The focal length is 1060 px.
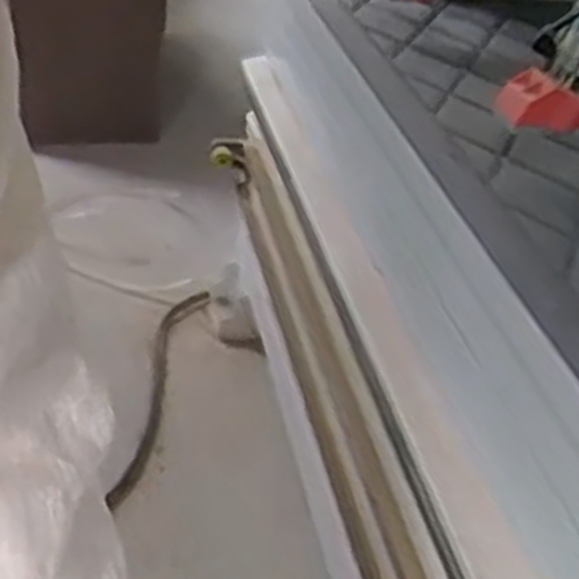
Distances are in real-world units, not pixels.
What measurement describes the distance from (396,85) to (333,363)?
0.37 metres

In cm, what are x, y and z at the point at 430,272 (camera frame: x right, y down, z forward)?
(15.0, -1.8, 112.8)

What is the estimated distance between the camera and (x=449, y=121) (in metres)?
1.30

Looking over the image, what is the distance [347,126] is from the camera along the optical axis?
145.5 cm

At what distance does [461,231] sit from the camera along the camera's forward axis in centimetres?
104.9

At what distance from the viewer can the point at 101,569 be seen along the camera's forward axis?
43.6 centimetres

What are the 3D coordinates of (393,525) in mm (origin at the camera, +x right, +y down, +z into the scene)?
(109, 246, 1111)

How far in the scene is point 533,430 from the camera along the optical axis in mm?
889

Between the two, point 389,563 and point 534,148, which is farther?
point 534,148

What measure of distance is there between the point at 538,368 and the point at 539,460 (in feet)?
0.25

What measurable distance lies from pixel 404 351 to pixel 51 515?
789 mm

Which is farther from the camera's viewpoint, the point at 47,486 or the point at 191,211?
the point at 191,211

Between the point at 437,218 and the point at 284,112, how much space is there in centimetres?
76.8

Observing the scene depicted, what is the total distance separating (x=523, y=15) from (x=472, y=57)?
18.4cm

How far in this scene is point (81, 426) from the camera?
407 millimetres

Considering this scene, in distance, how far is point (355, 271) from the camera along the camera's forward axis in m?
1.33

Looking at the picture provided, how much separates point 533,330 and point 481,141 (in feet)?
1.33

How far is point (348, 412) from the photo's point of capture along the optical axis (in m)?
1.32

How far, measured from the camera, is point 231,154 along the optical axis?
83.33 inches

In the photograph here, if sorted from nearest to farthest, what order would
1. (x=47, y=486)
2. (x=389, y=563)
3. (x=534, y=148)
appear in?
(x=47, y=486)
(x=389, y=563)
(x=534, y=148)

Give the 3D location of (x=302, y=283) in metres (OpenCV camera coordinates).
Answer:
(0.019, -0.009, 1.595)

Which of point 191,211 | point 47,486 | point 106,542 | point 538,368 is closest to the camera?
point 47,486

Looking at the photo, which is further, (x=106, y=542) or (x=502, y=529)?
(x=502, y=529)
